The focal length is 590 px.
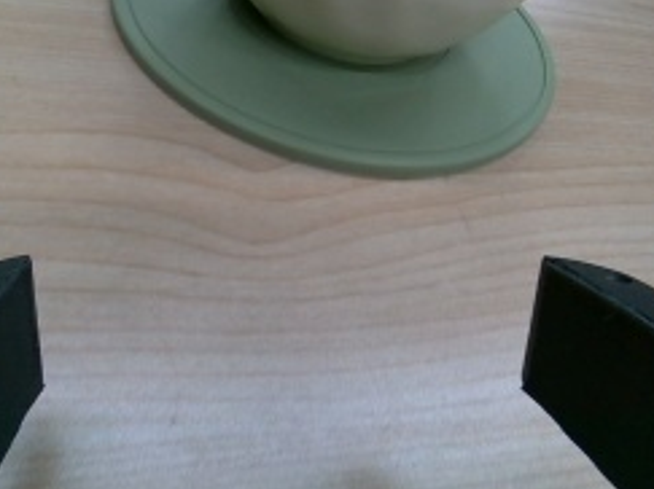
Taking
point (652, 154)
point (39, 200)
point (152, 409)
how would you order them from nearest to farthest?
point (152, 409)
point (39, 200)
point (652, 154)

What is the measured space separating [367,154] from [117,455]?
10.4 centimetres

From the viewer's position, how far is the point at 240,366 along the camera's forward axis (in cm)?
12.4

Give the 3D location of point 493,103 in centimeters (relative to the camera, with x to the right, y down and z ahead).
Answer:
(5.3, -4.6, 20.1)

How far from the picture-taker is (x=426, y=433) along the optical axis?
0.128m

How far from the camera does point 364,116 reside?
17.9 centimetres

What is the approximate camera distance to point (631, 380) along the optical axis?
0.271 feet

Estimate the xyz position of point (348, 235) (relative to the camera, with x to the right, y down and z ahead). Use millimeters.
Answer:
(5, -2, 155)

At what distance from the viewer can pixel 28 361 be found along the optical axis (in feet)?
0.273

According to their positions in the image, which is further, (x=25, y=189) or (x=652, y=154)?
(x=652, y=154)

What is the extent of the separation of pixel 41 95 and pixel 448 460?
5.48 inches

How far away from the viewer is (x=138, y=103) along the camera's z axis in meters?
0.163

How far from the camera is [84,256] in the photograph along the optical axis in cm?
12.9

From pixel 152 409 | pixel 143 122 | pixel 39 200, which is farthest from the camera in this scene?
pixel 143 122

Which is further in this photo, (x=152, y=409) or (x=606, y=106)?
(x=606, y=106)

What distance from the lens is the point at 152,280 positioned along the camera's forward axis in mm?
130

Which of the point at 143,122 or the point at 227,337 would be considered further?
the point at 143,122

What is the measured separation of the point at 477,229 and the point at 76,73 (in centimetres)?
12.3

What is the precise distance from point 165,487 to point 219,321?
3.8cm

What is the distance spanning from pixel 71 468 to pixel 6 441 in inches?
1.17

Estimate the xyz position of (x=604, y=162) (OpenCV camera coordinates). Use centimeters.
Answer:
(8.8, -2.6, 20.5)

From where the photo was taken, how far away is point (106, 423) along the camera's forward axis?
0.109 metres
